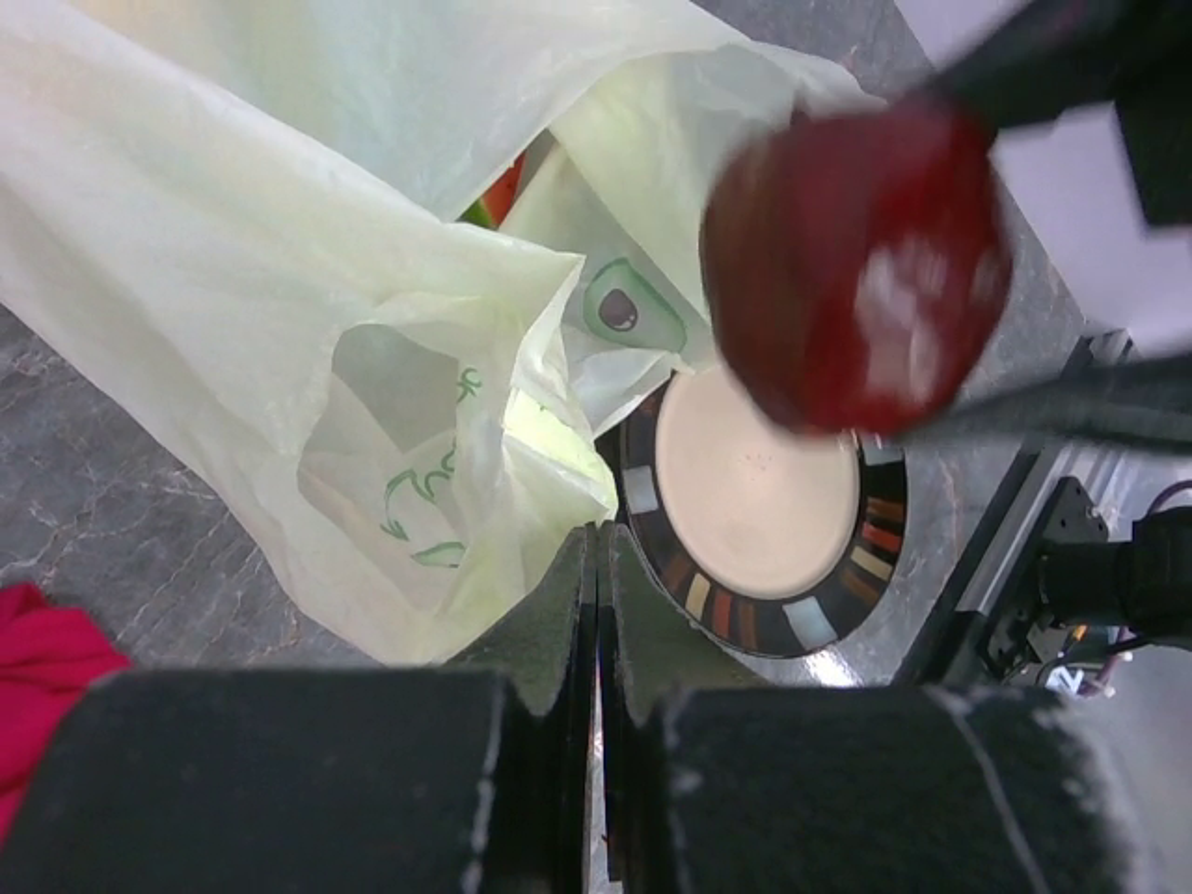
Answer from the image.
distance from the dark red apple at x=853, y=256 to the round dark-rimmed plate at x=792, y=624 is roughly 0.296 m
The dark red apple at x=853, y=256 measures 0.073 m across.
